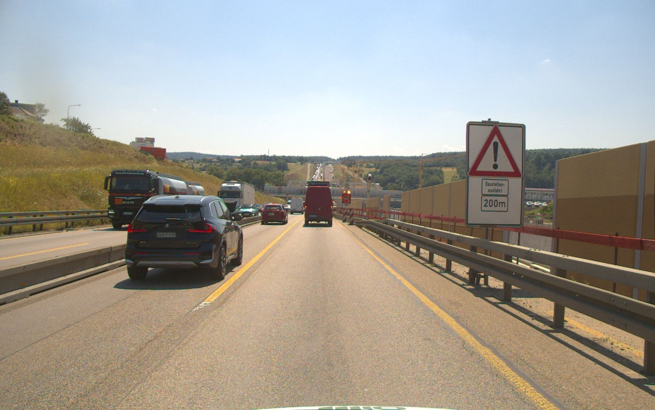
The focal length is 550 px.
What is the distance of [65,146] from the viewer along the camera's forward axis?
78170mm

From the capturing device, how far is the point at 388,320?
738cm

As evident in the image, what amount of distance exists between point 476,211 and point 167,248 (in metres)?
6.03

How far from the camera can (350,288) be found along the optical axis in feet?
33.1

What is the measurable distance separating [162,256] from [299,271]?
3.66 meters

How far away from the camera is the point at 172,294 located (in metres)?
9.17

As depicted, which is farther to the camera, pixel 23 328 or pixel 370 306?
pixel 370 306

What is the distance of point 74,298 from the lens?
874cm

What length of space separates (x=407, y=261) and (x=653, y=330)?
10.2 metres

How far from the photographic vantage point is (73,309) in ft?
25.4

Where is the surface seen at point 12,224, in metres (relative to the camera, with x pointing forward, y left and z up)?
(22.82, 13.28, -0.90)

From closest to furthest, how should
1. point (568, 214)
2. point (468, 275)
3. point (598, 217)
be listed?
point (468, 275) → point (598, 217) → point (568, 214)

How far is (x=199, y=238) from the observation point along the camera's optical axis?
9.89 metres

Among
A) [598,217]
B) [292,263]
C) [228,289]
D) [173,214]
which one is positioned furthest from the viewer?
[598,217]

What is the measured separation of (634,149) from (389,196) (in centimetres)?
4965

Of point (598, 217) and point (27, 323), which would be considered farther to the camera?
point (598, 217)

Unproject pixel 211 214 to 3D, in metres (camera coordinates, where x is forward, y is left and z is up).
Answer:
(10.34, 2.28, -0.22)

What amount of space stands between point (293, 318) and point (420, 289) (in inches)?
137

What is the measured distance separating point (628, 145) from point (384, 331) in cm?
1093

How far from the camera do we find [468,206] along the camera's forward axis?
10888 mm

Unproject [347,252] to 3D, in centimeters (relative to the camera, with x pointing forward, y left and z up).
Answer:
(1764, -48, -155)

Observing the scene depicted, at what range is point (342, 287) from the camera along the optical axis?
10.2 m

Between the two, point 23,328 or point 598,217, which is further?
point 598,217
